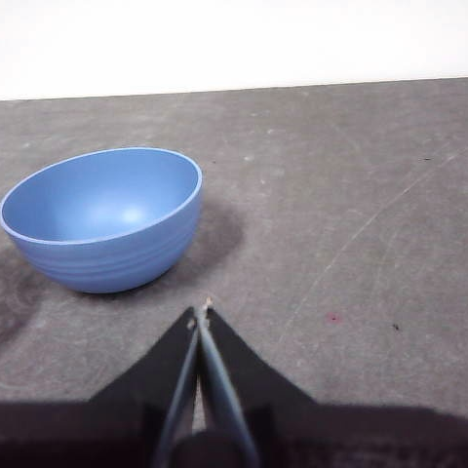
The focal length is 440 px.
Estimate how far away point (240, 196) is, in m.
0.438
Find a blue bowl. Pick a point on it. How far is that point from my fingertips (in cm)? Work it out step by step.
Where the fingertips would meet: pixel (199, 317), depth: about 13.4 cm
Blue bowl: pixel (101, 221), depth: about 38.6 cm
Ahead = object depth - fingertip depth = 38.6 - 13.4 = 25.2 cm
Right of the fingertips: about -8.6 cm
Down from the fingertips: about -3.5 cm
Distance = sqrt(ahead^2 + right^2 + down^2) = sqrt(25.2^2 + (-8.6)^2 + (-3.5)^2) = 26.9 cm
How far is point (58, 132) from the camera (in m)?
0.663
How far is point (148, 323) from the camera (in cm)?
30.5
